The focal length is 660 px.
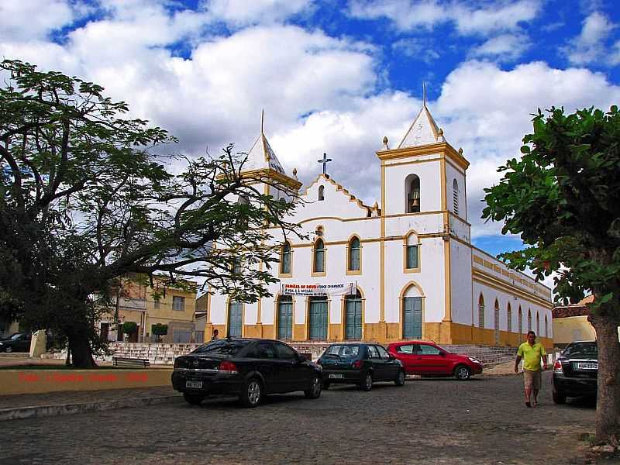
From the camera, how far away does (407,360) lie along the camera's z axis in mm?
24266

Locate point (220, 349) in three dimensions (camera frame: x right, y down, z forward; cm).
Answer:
(-188, 245, 1385)

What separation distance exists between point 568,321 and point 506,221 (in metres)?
55.3

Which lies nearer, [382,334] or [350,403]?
[350,403]

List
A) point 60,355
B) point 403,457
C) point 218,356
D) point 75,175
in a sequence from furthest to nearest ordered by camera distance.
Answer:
point 60,355 > point 75,175 > point 218,356 > point 403,457

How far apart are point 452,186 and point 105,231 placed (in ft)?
77.2

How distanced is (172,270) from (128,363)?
632 cm

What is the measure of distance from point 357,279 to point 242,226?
19.7m

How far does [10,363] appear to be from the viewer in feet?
77.6

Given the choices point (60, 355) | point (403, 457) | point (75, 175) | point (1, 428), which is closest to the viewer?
point (403, 457)

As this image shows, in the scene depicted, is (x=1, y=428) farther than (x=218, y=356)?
No

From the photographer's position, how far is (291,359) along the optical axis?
15.0 metres

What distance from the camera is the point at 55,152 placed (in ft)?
54.3

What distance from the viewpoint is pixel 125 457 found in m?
7.88

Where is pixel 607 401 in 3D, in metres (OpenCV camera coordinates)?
(3.93, 2.24, 8.73)

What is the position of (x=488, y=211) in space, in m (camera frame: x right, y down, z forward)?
(2.48, -0.28, 9.16)

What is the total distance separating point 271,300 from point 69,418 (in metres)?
28.4

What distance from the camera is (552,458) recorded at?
8469 millimetres

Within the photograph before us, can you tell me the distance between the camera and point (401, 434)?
1020 cm

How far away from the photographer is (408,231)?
118 ft

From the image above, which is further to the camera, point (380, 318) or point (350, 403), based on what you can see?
point (380, 318)

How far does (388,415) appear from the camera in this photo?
41.9 feet

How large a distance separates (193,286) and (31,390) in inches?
329
